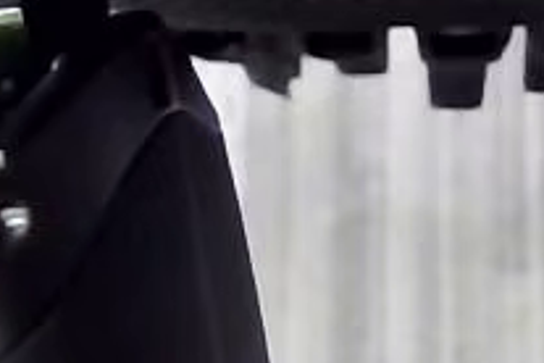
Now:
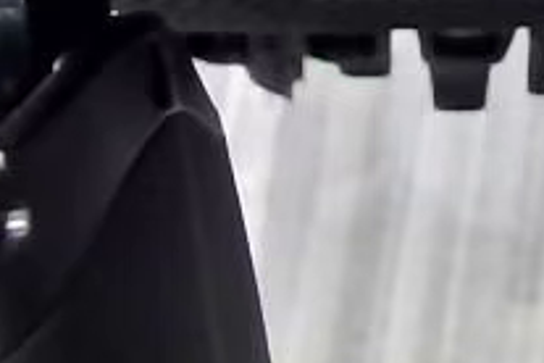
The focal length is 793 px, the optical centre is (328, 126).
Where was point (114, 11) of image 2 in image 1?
on the gripper
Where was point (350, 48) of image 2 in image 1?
on the gripper
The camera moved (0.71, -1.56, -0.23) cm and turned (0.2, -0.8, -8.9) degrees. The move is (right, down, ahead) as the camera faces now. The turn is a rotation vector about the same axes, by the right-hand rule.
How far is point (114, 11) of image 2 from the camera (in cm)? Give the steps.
Match in image 1: it moves with the camera, so can't triangulate
Estimated depth ≈ 6.7 cm
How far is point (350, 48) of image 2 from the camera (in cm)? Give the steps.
Match in image 1: it moves with the camera, so can't triangulate
Estimated depth ≈ 8.7 cm
